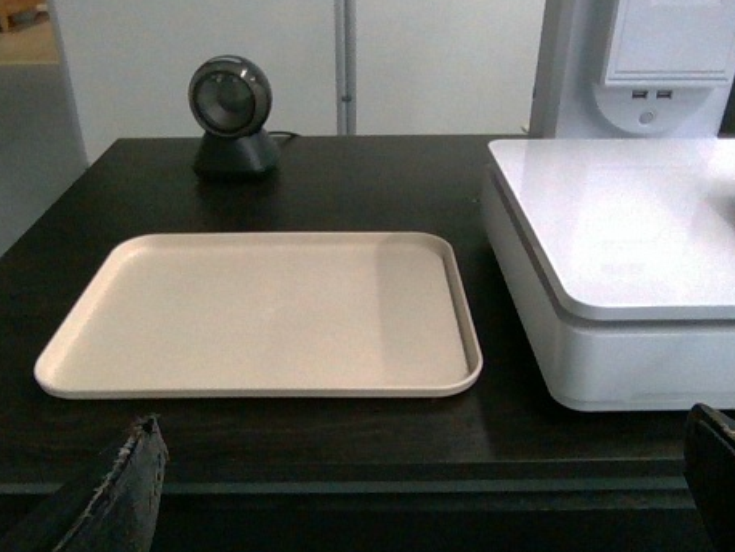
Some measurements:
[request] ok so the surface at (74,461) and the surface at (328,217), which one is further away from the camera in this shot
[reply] surface at (328,217)
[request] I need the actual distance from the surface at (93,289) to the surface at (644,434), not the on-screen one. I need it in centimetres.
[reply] 42.2
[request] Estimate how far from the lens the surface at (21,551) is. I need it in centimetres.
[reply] 7.0
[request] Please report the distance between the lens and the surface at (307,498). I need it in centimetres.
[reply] 38.2
